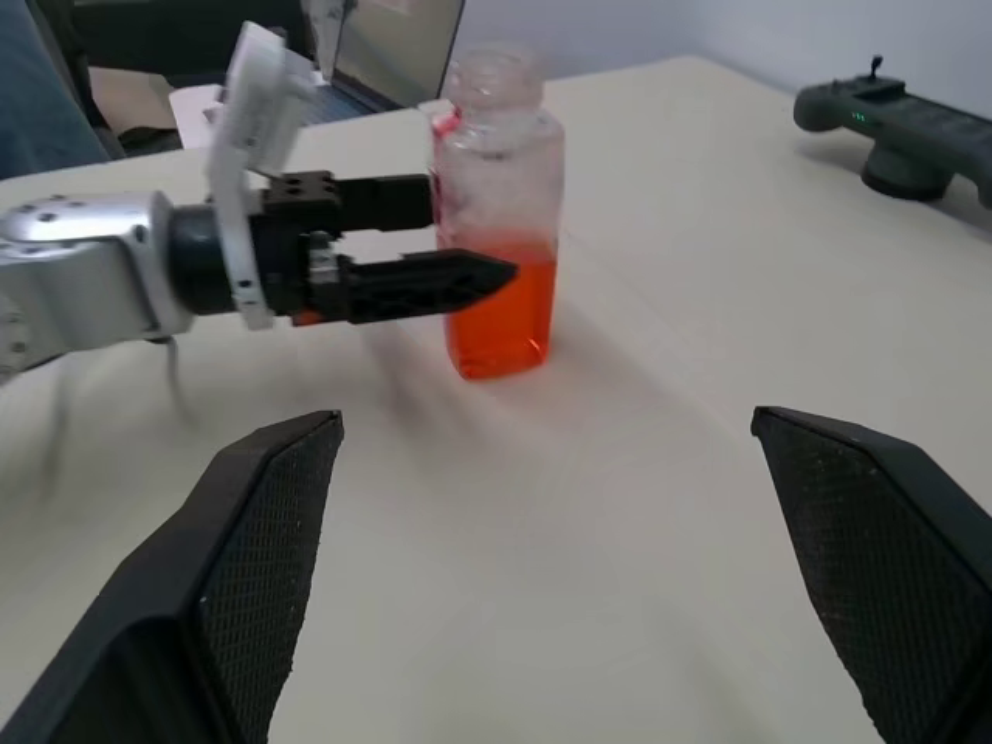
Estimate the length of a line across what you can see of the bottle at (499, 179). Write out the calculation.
Actual span ≈ 16.2 cm
Endpoints: (495, 46), (507, 373)
Span in the image = sqrt((507 - 495)^2 + (373 - 46)^2) = 327 px
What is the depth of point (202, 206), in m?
0.266
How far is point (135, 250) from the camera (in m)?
0.246
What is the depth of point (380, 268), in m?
0.259
